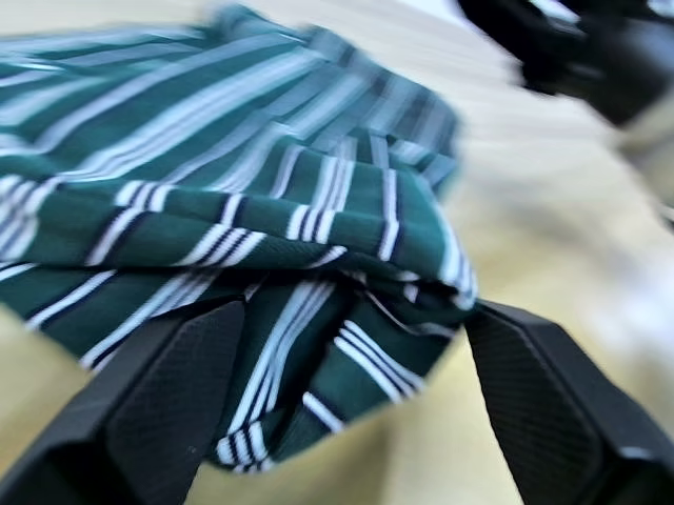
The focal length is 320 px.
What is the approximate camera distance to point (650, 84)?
0.548ft

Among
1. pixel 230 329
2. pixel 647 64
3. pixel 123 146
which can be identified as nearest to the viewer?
pixel 230 329

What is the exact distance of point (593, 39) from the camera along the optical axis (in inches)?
6.68

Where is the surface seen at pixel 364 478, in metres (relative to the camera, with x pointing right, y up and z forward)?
(0.007, -0.062, 0.097)

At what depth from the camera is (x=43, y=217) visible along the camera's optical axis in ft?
0.296

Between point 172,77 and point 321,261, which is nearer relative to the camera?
point 321,261

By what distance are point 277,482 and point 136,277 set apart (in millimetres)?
70

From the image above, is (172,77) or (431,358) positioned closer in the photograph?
(431,358)

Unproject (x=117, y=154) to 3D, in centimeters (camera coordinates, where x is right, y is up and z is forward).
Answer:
(-8.2, 4.3, 11.5)

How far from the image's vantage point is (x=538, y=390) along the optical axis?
0.204 ft

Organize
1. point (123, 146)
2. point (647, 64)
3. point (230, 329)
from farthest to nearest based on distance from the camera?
point (647, 64), point (123, 146), point (230, 329)

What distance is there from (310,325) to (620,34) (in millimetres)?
227

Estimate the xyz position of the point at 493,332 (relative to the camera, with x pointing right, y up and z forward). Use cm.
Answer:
(3.7, -1.5, 7.9)

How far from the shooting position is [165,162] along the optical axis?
0.120 m

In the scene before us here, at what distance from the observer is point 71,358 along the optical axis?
8.2 cm

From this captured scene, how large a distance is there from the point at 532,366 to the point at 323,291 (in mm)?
60

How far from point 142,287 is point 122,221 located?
0.063 ft

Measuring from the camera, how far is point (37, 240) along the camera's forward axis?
8.9 cm

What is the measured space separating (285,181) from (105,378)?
104 mm

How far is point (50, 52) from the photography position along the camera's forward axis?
0.141 metres

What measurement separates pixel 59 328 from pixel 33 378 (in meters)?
0.017

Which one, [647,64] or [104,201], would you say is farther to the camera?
[647,64]

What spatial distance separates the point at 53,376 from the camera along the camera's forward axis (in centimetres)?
8.7
